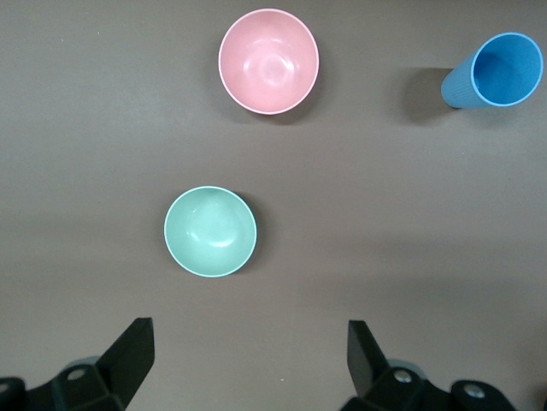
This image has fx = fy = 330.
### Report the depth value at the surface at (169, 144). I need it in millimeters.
around 517 millimeters

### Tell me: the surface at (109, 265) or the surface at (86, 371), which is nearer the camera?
the surface at (86, 371)

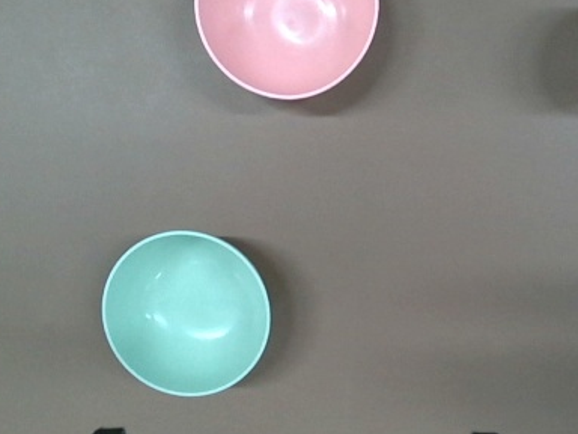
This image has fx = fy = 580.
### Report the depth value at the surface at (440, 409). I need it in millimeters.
around 504 millimeters

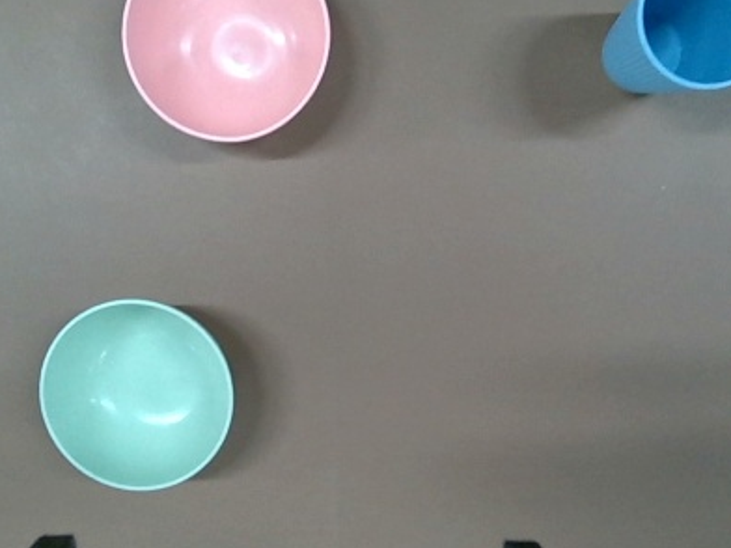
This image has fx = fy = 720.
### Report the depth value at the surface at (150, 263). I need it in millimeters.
around 536 millimeters

